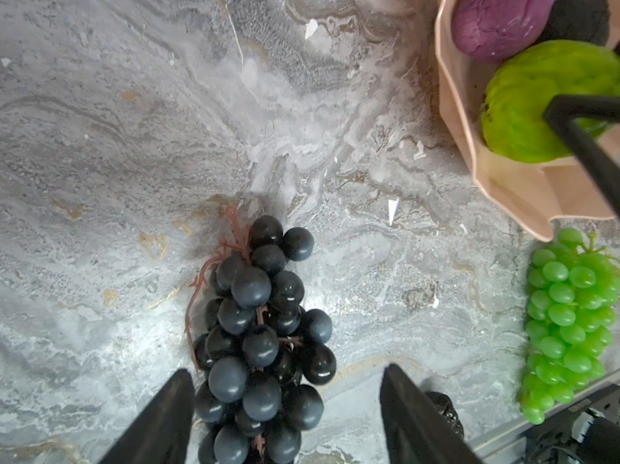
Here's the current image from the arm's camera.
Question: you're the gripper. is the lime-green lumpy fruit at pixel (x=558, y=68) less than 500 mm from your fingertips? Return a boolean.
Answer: true

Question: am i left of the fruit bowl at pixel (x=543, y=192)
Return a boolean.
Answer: true

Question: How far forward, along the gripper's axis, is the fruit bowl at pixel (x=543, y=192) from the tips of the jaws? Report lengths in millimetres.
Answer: about 152 mm

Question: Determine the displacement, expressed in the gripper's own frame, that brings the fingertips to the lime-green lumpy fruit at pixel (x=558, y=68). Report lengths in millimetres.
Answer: 168 mm right, 77 mm up, 138 mm forward

